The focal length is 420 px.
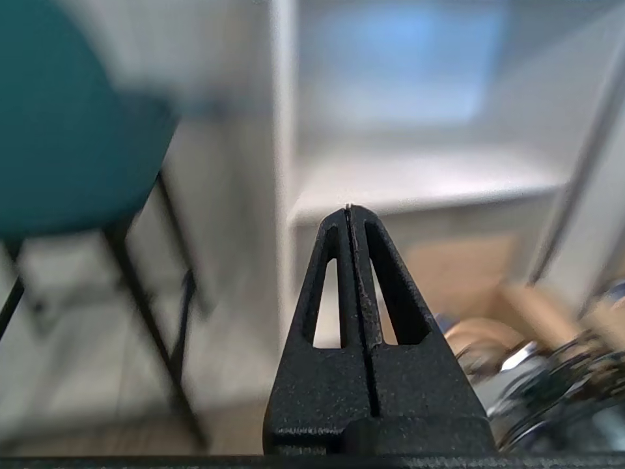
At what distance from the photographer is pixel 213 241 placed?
1409 millimetres

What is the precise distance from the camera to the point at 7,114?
39.2 centimetres

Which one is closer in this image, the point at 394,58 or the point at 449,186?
the point at 449,186

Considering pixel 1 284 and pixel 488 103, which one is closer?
pixel 488 103

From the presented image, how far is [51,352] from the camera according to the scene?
103.6cm

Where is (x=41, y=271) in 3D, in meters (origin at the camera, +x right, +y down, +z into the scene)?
(-0.817, 0.113, 1.276)

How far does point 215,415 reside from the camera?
0.907 meters

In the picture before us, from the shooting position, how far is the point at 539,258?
94.2cm

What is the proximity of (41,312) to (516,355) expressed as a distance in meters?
1.175

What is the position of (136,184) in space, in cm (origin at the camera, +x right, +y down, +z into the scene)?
(-22.4, -6.4, 53.9)

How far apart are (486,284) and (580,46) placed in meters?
0.495

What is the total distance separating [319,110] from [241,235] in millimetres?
602

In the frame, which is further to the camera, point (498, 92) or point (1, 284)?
point (1, 284)

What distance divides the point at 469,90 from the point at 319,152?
17.05 inches

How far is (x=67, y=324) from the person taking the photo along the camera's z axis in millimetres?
1107

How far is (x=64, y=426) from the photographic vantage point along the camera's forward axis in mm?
879

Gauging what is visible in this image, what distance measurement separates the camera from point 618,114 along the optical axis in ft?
2.402
